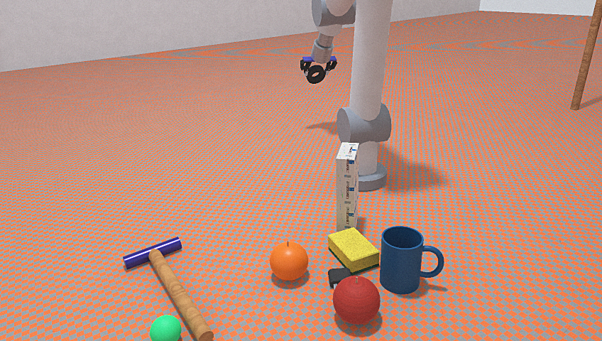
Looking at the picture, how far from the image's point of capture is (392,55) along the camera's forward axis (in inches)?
106.95

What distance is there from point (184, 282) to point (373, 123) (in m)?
0.553

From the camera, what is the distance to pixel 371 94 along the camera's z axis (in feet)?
3.120

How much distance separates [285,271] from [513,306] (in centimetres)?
38.0

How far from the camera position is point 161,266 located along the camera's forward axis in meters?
0.771

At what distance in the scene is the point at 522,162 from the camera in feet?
3.814

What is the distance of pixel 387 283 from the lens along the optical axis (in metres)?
0.715

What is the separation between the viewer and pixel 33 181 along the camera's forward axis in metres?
1.196

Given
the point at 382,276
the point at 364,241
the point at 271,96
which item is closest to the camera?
the point at 382,276

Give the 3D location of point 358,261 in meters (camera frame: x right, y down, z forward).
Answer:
(0.106, 0.165, 0.753)

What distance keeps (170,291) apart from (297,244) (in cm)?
23.6

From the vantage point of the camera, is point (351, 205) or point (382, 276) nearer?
point (382, 276)

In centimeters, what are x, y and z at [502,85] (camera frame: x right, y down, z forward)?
(93.0, -39.2, 190.8)

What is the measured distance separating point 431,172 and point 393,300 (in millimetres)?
518

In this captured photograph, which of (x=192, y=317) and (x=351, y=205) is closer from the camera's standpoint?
(x=192, y=317)

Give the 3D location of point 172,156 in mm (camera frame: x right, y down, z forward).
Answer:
(-409, -44, 1317)

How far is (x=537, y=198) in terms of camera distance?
3.216ft

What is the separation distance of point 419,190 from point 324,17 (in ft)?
1.776

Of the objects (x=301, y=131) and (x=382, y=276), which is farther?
(x=301, y=131)

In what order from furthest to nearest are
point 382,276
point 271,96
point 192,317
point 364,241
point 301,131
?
point 271,96 > point 301,131 > point 364,241 > point 382,276 > point 192,317

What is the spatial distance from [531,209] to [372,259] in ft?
1.427

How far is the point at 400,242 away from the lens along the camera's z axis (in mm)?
745

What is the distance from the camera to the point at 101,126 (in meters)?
1.627
